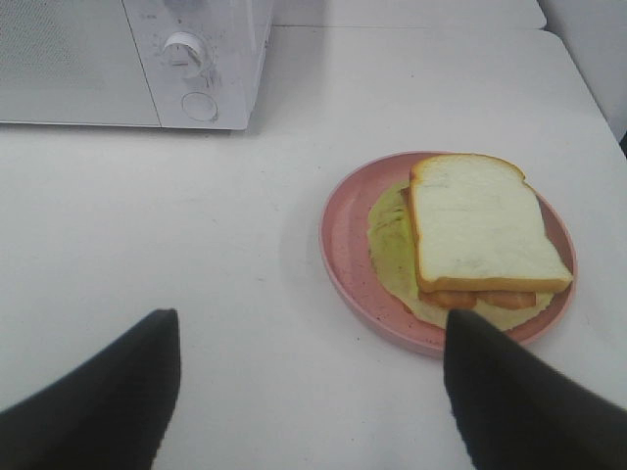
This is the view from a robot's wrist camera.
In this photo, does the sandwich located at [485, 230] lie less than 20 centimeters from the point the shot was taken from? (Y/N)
N

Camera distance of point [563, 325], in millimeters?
393 millimeters

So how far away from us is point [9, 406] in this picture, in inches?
14.0 inches

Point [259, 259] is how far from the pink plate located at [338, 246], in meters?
0.072 meters

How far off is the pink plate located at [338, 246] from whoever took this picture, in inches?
17.3 inches

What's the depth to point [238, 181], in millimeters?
497 millimeters

